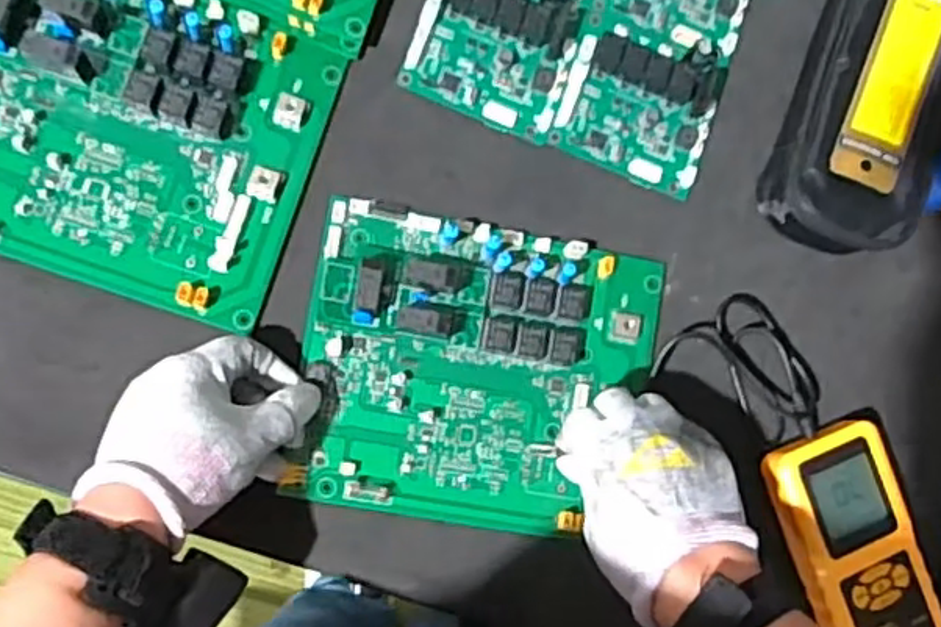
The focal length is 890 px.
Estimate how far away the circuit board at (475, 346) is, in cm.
50.5
